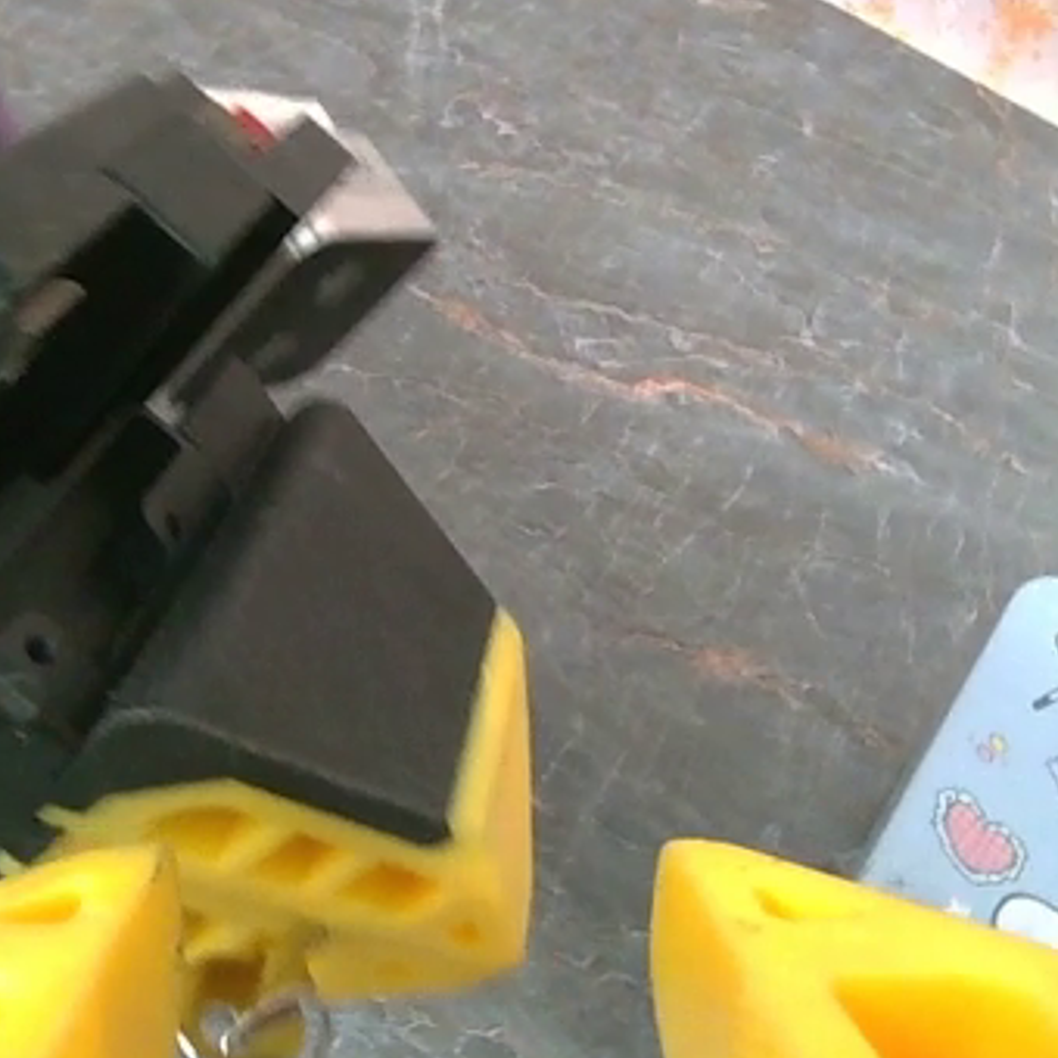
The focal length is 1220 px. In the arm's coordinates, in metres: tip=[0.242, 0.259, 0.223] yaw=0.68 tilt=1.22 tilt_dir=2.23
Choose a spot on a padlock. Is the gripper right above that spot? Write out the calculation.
Padlock: at (244, 1022)
Where the gripper would land: below the picture
Error right in the picture ≈ -0.017 m
Error up in the picture ≈ 0.007 m
Picture right, in the arm's axes = (cos(yaw), sin(yaw)) = (cos(0.68), sin(0.68)) = (0.778, 0.629)
Picture up, in the arm's axes = (-sin(yaw), cos(yaw)) = (-0.629, 0.778)
Move = error right × picture right + error up × picture up = -0.017 × (0.778, 0.629) + 0.007 × (-0.629, 0.778) = (-0.018, -0.005) m
Target = tip + move = (0.242, 0.259) + (-0.018, -0.005) = (0.224, 0.254) m
Distance to move = √((-0.018)² + (-0.005)²) = 0.019 m
Lined up (within 0.02 m)? 0.019 < 0.02, so yes
